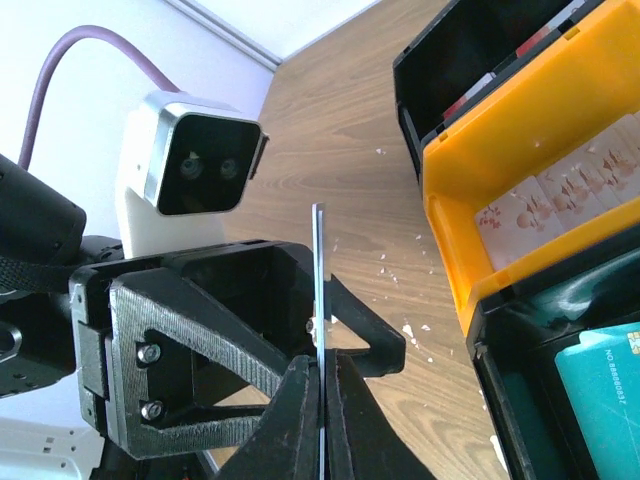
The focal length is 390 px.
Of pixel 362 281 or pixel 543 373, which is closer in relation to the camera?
pixel 543 373

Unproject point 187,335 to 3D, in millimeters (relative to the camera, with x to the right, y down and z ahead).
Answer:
(-41, 29, 120)

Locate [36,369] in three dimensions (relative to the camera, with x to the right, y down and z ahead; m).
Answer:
(-0.163, 0.073, 0.222)

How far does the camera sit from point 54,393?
740 mm

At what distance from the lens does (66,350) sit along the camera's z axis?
0.23 metres

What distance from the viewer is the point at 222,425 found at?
0.12 meters

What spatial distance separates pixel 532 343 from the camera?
0.24 metres

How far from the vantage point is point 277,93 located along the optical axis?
31.82 inches

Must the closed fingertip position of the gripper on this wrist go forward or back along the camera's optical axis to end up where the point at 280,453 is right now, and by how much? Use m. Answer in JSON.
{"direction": "back", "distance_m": 0.043}

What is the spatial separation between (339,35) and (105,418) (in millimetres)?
666

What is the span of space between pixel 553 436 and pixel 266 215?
511mm

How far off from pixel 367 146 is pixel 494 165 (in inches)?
8.72

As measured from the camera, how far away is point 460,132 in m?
0.26

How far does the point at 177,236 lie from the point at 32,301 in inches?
4.13

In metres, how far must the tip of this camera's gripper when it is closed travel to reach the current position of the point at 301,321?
0.09

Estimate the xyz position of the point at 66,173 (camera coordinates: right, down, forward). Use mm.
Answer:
(-470, -126, 714)

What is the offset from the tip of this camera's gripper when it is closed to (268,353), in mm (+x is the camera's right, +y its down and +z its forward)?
(-16, 0, 20)

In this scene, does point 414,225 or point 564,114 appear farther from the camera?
point 414,225

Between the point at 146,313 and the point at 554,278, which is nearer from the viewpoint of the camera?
the point at 146,313

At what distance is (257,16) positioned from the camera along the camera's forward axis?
2.499ft

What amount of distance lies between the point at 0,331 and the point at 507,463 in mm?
278

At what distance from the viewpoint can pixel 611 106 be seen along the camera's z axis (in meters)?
0.24

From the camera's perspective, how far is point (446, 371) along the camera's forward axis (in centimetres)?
29.7

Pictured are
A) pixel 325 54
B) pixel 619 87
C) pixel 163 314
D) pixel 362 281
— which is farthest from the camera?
pixel 325 54

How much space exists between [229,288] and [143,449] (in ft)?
0.22

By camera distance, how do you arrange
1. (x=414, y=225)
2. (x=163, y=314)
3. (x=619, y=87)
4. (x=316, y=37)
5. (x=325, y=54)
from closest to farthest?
(x=163, y=314) → (x=619, y=87) → (x=414, y=225) → (x=325, y=54) → (x=316, y=37)

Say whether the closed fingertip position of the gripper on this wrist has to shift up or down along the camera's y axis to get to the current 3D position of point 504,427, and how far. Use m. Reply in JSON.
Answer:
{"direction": "down", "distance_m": 0.071}
